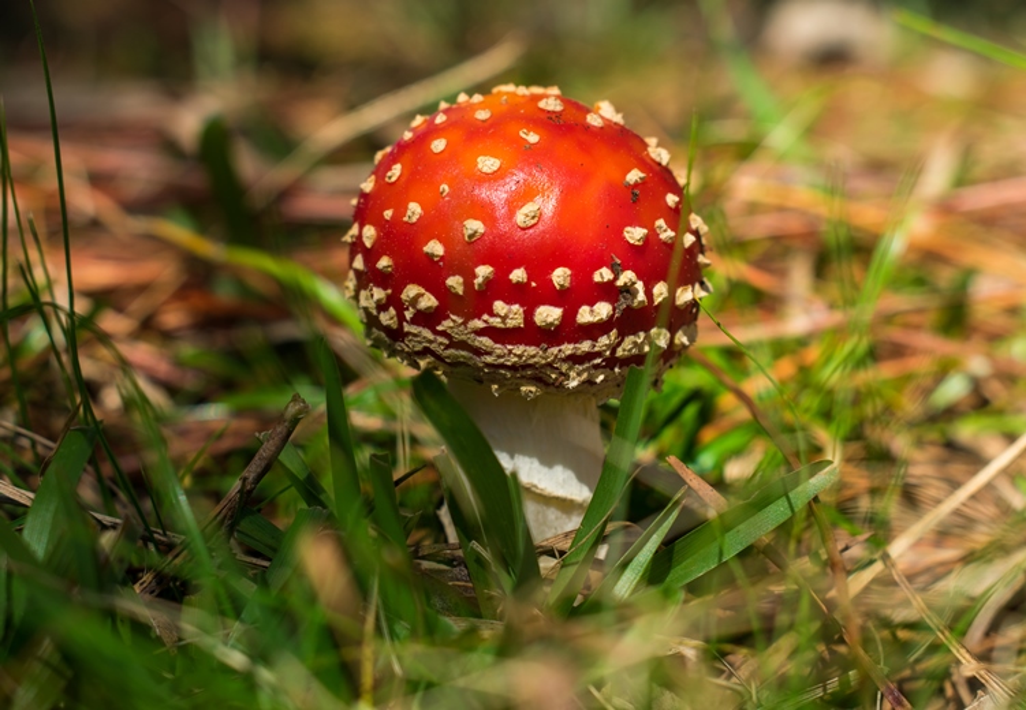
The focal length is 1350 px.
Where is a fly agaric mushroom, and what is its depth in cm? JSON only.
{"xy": [529, 273], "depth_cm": 22.2}
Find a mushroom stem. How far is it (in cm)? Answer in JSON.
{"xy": [541, 449], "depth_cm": 25.6}
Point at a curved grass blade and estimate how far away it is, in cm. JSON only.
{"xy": [603, 490], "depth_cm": 21.9}
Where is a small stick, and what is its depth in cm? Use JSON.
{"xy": [234, 496], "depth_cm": 21.4}
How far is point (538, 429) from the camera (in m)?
0.26
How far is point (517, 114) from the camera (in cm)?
23.4
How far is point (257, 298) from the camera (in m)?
0.36
